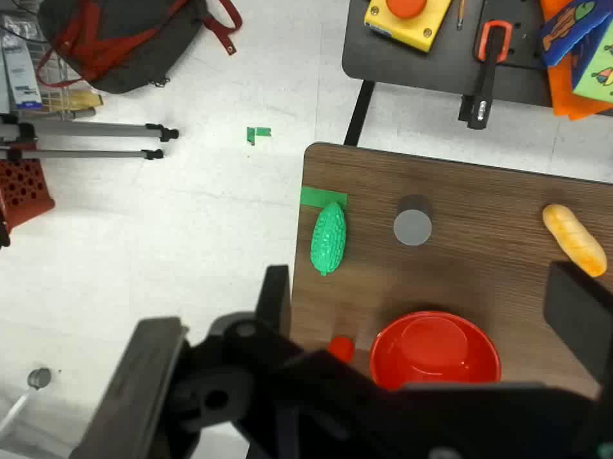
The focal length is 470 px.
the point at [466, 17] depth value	49 centimeters
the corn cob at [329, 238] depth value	56 centimeters
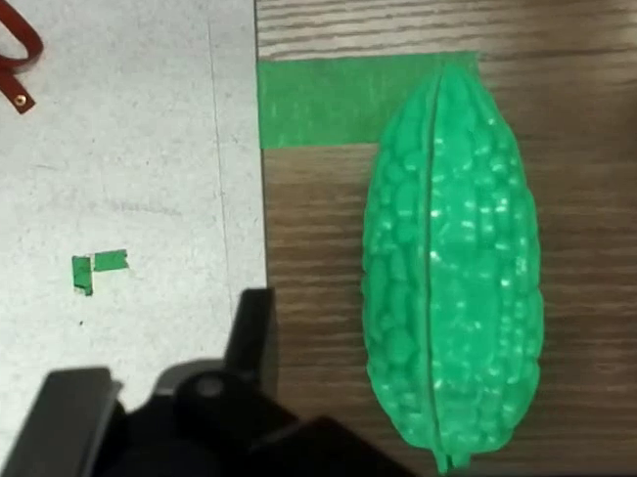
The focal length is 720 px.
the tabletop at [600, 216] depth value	20 centimeters
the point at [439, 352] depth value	14 centimeters
